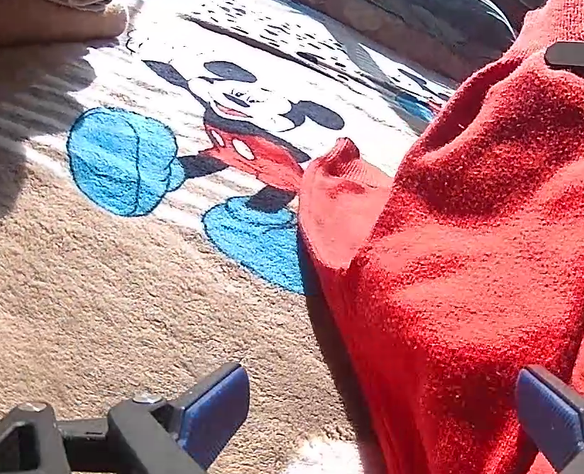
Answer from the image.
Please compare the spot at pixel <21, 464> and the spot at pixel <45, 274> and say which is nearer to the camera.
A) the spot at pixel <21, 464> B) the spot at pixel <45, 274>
A) the spot at pixel <21, 464>
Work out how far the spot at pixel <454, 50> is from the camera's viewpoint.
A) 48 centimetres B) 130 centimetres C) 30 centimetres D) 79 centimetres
B) 130 centimetres
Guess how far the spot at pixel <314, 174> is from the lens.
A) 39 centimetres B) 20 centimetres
A) 39 centimetres
